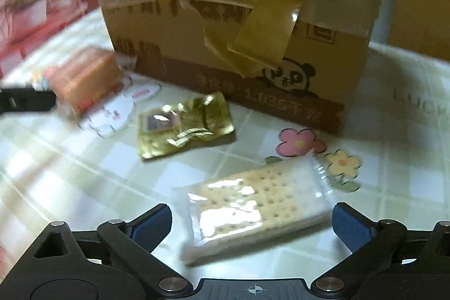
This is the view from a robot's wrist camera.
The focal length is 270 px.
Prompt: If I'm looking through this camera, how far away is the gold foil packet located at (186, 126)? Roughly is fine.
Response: about 246 millimetres

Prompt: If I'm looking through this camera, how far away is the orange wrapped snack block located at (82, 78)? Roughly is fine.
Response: about 254 millimetres

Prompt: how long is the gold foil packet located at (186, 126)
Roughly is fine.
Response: about 93 millimetres

